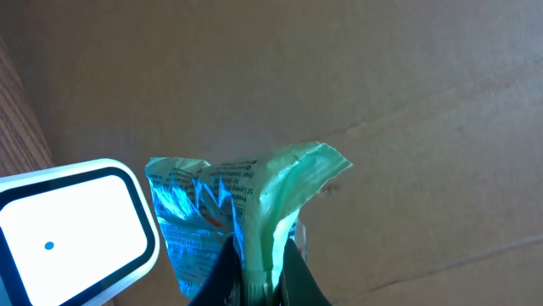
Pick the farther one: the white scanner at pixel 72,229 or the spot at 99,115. the spot at 99,115
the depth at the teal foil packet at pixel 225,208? 99mm
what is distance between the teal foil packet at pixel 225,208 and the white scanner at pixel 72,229 121mm
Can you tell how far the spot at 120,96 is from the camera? 262mm
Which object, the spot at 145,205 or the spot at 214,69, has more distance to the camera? the spot at 214,69
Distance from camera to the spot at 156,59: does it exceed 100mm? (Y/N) Y
